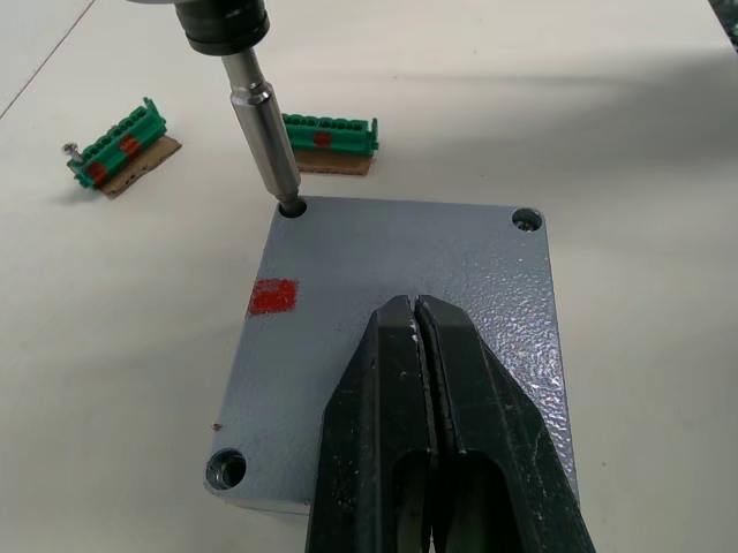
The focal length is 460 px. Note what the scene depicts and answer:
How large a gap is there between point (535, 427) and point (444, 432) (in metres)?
0.013

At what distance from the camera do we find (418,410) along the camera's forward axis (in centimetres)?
6.3

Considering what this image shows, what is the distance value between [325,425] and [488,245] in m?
0.062

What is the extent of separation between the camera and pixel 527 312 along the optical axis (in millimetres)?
99

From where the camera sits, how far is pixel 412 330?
84 mm

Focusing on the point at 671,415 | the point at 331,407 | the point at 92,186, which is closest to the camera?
the point at 331,407

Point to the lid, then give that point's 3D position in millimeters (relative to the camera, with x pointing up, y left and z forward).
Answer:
(404,288), at (-3, -8, 105)

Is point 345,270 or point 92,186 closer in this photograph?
point 345,270

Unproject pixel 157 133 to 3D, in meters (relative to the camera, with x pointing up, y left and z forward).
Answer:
(0.064, 0.096, 0.205)

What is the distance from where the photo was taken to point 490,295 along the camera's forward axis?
102mm

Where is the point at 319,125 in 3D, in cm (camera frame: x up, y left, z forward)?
(6.3, 2.0, 19.2)

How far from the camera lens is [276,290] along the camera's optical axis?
0.108m

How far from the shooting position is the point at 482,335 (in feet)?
0.316

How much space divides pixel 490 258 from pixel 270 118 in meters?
0.058

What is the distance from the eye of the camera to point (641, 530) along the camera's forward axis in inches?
4.56

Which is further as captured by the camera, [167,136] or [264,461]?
[167,136]

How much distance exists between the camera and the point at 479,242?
4.30 inches

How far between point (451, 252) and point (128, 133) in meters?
0.159
